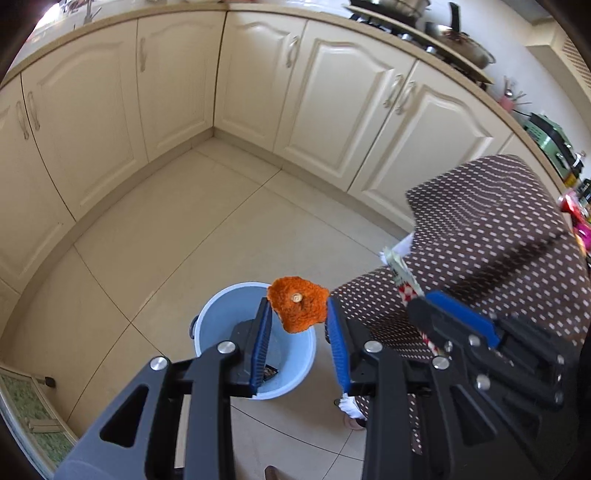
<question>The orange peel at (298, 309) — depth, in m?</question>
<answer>Maybe 0.117 m.</answer>
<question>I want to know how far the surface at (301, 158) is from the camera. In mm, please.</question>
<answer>963 mm.</answer>
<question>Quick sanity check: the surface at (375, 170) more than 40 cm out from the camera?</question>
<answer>yes</answer>
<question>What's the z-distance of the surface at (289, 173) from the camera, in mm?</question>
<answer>Depth: 1071 mm.</answer>
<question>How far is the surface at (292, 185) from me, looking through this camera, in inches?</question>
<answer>40.8 in, roughly.</answer>
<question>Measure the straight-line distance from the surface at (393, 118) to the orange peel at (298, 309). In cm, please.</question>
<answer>That's roughly 78.0 cm.</answer>
